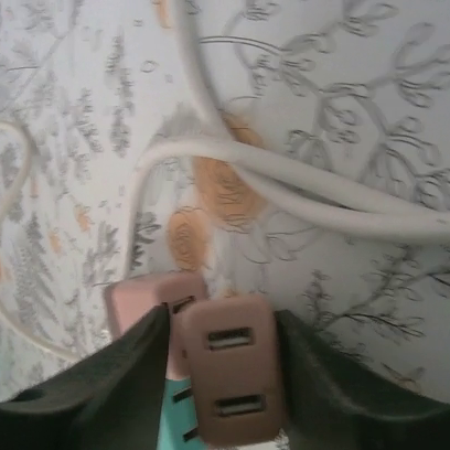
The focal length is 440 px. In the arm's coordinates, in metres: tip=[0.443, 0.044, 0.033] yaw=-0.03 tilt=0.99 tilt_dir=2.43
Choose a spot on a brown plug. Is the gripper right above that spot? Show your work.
Brown plug: pixel (232, 370)
Spot straight below the gripper: (258, 306)
Offset right in the image ≈ 0.023 m (measured in the arm's xy plane; from this camera angle, the point appears left of the landing spot)
Offset up in the image ≈ -0.003 m
Image right, in the arm's axes = (cos(yaw), sin(yaw)) = (cos(-0.03), sin(-0.03)) = (1.000, -0.030)
Image up, in the arm's axes = (-sin(yaw), cos(yaw)) = (0.030, 1.000)
Move = offset right * image right + offset up * image up = 0.023 * (1.000, -0.030) + (-0.003) * (0.030, 1.000) = (0.023, -0.004) m
New position = tip + move = (0.443, 0.044) + (0.023, -0.004) = (0.466, 0.040) m
Length of the move = sqrt(0.023^2 + (-0.004)^2) = 0.023 m
Lined up (within 0.02 m)? 0.023 >= 0.02, so no
